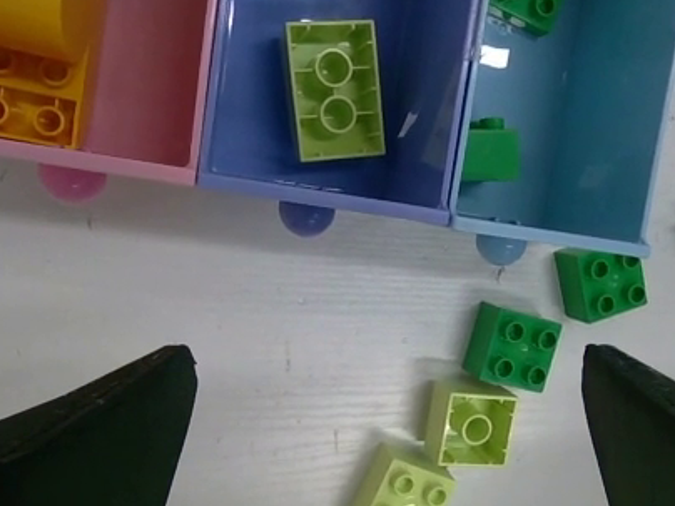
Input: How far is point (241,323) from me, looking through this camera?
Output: approximately 0.264 m
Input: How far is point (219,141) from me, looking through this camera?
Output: approximately 0.252 m
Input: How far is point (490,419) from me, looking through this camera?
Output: approximately 0.269 m
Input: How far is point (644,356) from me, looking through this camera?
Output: approximately 0.303 m
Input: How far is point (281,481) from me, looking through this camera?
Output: approximately 0.273 m
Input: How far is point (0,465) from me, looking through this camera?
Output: approximately 0.087 m
